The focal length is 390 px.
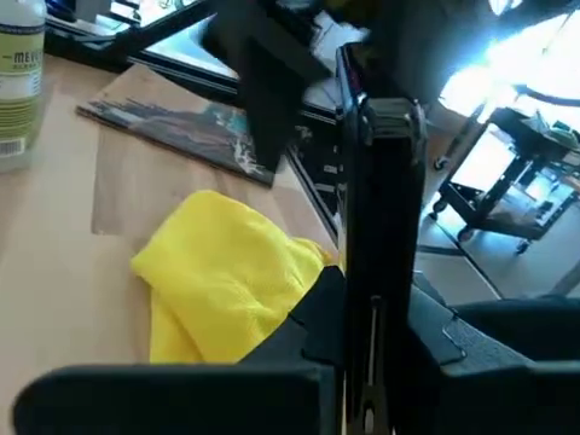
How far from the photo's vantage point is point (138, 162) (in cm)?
40.3

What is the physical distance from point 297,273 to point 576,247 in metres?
3.192

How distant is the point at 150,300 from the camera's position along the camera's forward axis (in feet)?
0.917

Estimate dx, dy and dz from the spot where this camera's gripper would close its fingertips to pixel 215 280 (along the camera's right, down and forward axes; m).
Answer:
(-0.068, 0.021, 0.151)

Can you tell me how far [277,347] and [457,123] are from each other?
3.696m

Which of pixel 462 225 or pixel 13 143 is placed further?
pixel 462 225

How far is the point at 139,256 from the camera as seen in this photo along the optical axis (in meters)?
0.276

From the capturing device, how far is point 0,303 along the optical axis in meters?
0.241

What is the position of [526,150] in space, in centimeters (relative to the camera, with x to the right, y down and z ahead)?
(172.5, -49.1, 269.7)

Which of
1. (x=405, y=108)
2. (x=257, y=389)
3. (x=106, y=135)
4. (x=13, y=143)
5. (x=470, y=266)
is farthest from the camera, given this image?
(x=470, y=266)

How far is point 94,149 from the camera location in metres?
0.394

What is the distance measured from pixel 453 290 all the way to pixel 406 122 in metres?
2.336

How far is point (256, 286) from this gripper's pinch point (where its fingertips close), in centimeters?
16.4

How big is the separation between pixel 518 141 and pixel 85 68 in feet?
9.781

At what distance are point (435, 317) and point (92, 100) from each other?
47.3 cm

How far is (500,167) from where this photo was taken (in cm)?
286.4

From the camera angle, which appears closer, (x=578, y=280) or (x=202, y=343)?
(x=202, y=343)

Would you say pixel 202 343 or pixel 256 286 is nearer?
pixel 202 343

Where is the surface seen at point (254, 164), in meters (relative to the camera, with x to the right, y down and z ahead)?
(-0.041, -0.063, 0.475)

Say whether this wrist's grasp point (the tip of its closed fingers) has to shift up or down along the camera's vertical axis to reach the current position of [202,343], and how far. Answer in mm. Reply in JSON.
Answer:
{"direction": "down", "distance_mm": 53}

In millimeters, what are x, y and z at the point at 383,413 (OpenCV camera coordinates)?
(20, 41, 80)

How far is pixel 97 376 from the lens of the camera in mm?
37

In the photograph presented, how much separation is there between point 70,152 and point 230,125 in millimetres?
210

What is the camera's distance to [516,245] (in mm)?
3018

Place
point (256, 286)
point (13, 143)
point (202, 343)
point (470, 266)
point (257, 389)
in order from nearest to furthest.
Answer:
1. point (257, 389)
2. point (202, 343)
3. point (256, 286)
4. point (13, 143)
5. point (470, 266)

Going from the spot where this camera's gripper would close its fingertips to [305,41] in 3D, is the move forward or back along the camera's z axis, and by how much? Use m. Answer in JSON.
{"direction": "forward", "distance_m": 0.081}

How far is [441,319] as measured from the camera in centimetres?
7.1
